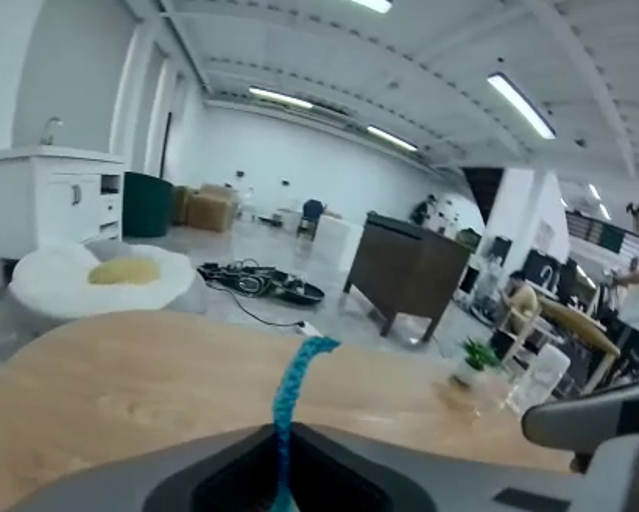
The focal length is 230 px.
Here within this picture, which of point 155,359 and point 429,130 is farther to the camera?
point 429,130

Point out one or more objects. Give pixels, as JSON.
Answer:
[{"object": "thin blue twisted strip", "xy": [282, 426]}]

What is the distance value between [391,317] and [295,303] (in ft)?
2.215

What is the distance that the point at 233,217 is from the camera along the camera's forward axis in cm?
387.5

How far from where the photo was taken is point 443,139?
461.3cm

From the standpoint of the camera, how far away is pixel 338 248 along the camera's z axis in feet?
10.522

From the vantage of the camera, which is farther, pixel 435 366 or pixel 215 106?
pixel 215 106

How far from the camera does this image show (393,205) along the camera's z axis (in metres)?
5.956

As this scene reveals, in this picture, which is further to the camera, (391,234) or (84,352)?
(391,234)

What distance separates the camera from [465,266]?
1563mm

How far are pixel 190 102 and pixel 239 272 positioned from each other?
4201mm

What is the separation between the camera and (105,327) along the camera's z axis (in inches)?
9.63

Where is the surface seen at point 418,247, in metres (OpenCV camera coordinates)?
(0.608, -0.066, 1.440)

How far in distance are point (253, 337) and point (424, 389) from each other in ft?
1.018

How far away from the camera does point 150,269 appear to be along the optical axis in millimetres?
940

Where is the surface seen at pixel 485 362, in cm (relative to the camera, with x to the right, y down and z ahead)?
(33.6, 19.1, 39.1)

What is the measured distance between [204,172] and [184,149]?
3.164 feet

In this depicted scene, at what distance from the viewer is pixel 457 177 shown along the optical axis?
6042mm
